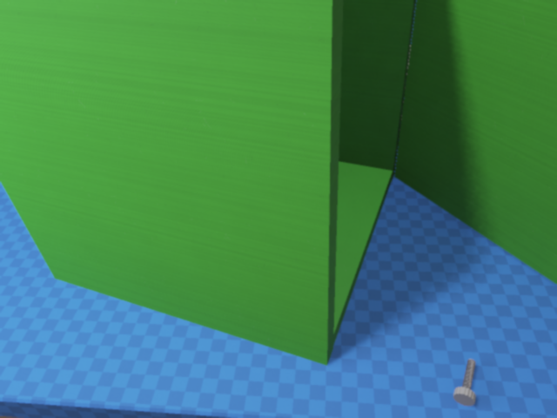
3D dist the point at <239, 177> to the bolt at <465, 390>:
219 mm
camera depth of the point at <418, 177>:
501 mm
estimated depth of the point at <239, 177>:
270 mm
the bolt at <465, 390> depth (from camera):
327 mm
